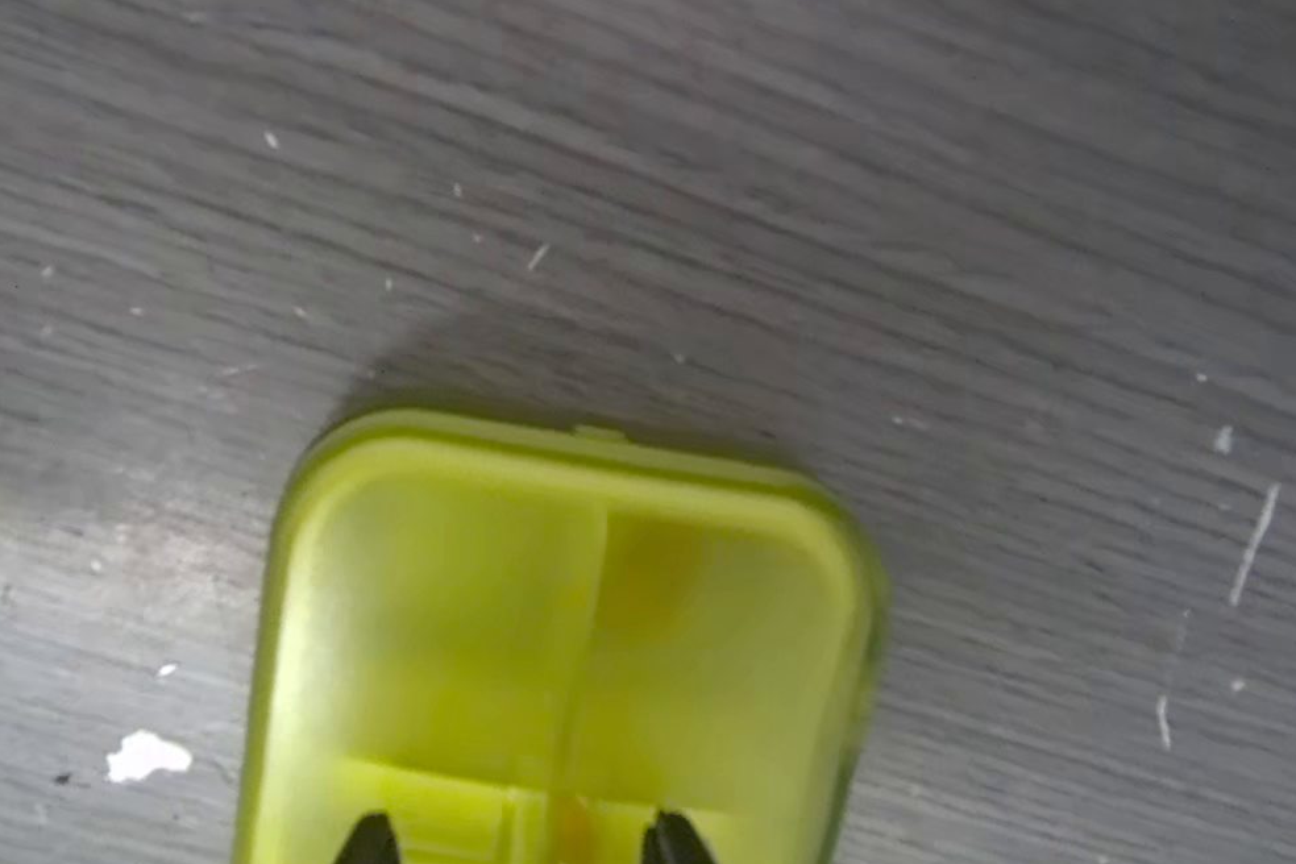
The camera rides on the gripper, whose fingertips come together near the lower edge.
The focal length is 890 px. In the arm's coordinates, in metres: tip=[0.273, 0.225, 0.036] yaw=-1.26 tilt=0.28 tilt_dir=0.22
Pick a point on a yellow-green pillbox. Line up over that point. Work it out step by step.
Yellow-green pillbox: pixel (552, 647)
Spot straight below the gripper: (553, 791)
Error right in the image: about 0.000 m
Error up in the image: about 0.017 m
Image right, in the arm's axes = (cos(yaw), sin(yaw)) = (cos(-1.26), sin(-1.26)) = (0.306, -0.952)
Image up, in the arm's axes = (-sin(yaw), cos(yaw)) = (0.952, 0.306)
Move = error right * image right + error up * image up = 0.000 * (0.306, -0.952) + 0.017 * (0.952, 0.306) = (0.016, 0.005) m
Target = tip + move = (0.273, 0.225) + (0.016, 0.005) = (0.289, 0.230) m
Distance to move = sqrt(0.016^2 + 0.005^2) = 0.017 m
Lined up before the move (within 0.02 m)? 0.017 < 0.02, so yes
